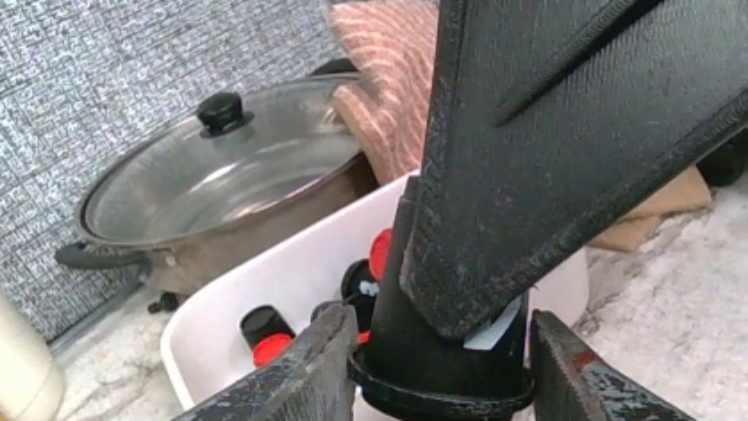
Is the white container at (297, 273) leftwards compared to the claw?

Yes

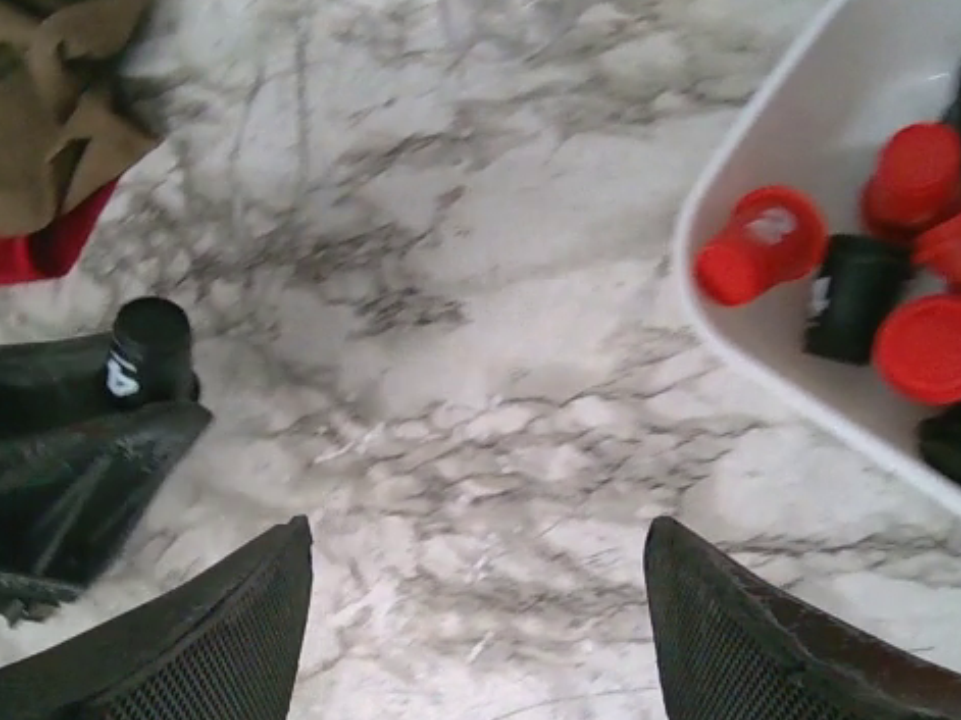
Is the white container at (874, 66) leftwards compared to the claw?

No

